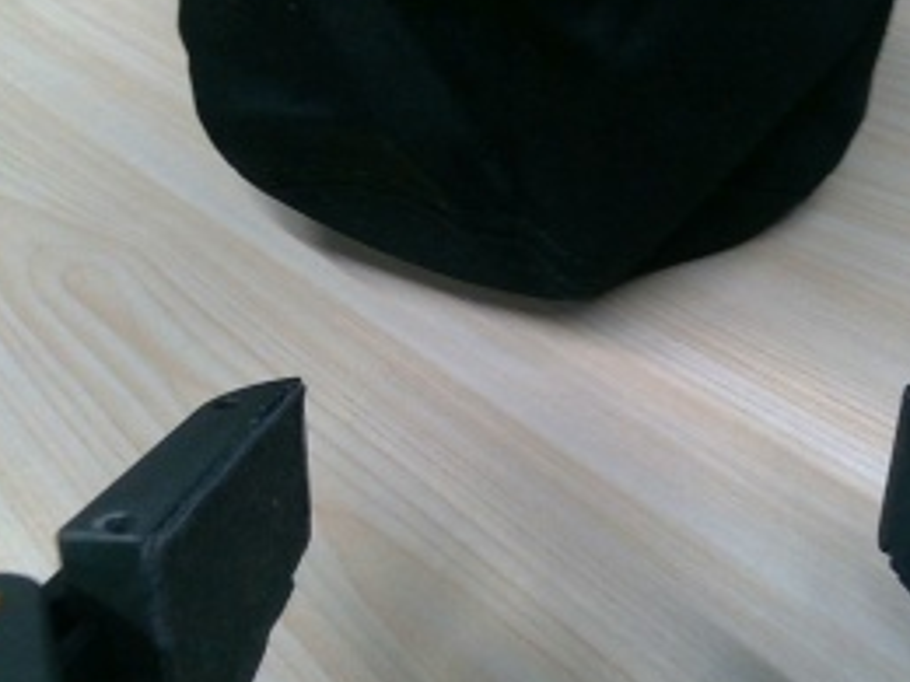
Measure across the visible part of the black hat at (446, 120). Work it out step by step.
Real span ~ 14.8 cm
Edge pixels: (204, 120), (859, 120)
Span in the image = 859 - 204 = 655 px
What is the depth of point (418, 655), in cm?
12.2
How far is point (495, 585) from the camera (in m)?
0.129
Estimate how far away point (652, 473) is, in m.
0.143
